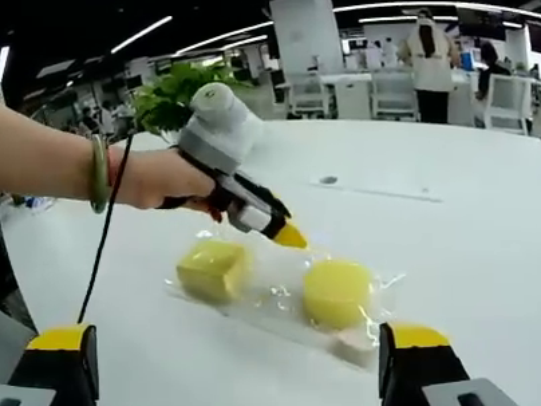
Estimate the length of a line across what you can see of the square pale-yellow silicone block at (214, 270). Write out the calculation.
True size ≈ 9.4 cm
Opposite edges: (178, 264), (247, 277)
Apparent size = √((247 − 178)² + (277 − 264)²) = 70 px
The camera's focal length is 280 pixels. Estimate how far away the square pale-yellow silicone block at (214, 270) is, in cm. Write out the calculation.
Depth = focal length × true size / apparent size = 280 × 9.4 / 70 = 37.6 cm
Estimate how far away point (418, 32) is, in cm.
186.9
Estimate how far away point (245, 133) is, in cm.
26.6
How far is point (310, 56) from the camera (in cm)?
452.4
